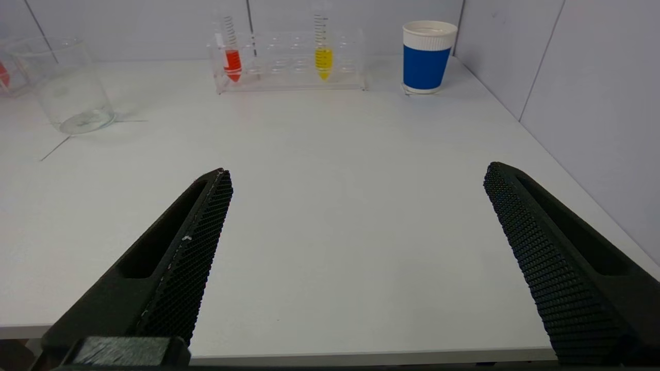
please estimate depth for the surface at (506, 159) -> 0.378 meters
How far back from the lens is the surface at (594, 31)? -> 0.321 meters
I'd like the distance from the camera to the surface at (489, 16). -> 0.524 meters
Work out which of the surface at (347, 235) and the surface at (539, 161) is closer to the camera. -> The surface at (347, 235)
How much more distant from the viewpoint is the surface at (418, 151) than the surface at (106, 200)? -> 0.061 meters
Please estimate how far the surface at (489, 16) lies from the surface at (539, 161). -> 0.284 meters
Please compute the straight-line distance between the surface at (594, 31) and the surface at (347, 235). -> 0.308 meters
